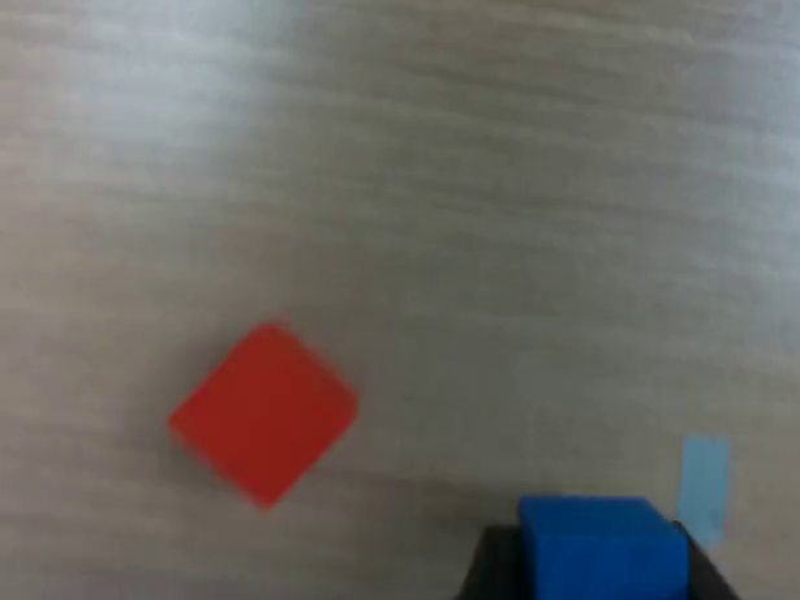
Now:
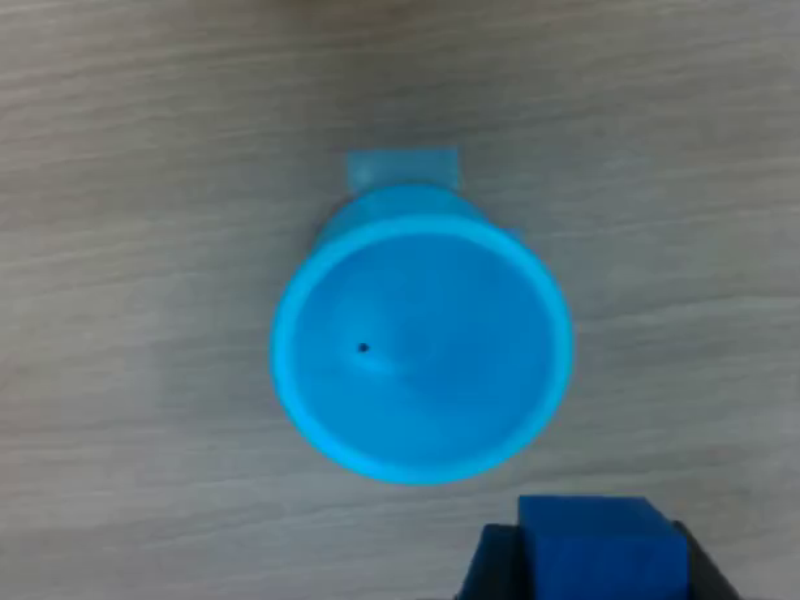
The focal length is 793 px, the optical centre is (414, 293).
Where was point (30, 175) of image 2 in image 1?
out of view
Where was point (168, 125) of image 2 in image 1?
out of view
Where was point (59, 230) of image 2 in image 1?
out of view
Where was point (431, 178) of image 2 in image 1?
out of view
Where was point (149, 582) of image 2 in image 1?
out of view
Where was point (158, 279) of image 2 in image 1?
out of view
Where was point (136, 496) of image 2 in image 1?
out of view
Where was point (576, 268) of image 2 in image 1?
out of view
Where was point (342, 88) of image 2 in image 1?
out of view
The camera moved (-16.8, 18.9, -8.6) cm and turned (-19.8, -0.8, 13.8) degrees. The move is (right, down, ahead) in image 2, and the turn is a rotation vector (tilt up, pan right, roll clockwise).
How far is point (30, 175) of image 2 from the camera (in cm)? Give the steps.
In image 1: out of view, so can't triangulate
Depth ≈ 30.7 cm
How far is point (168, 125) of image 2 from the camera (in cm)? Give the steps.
In image 1: out of view, so can't triangulate
Depth ≈ 30.4 cm
